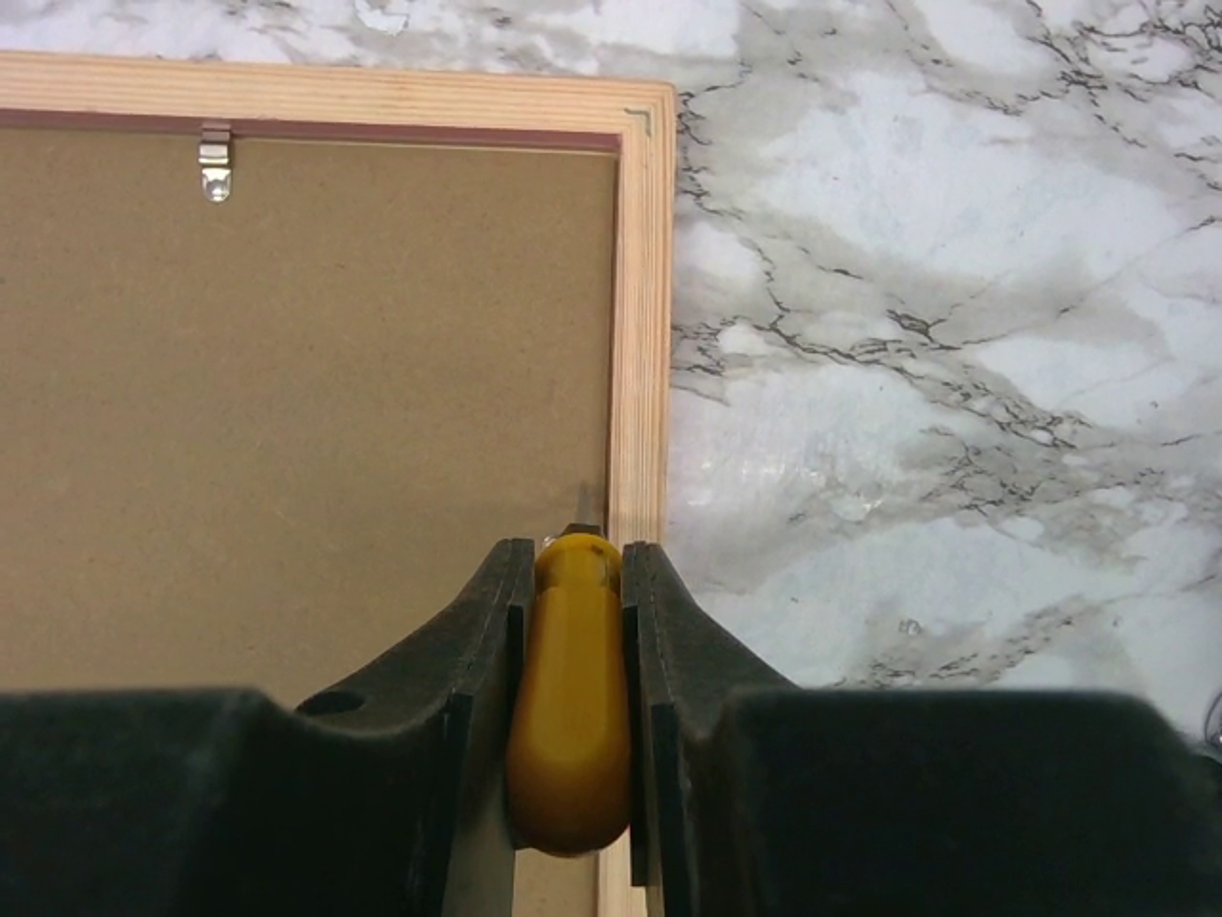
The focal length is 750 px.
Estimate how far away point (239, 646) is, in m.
0.21
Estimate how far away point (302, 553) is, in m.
0.21
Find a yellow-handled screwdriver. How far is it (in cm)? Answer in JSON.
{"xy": [569, 749], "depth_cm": 4.2}
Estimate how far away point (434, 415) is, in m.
0.21
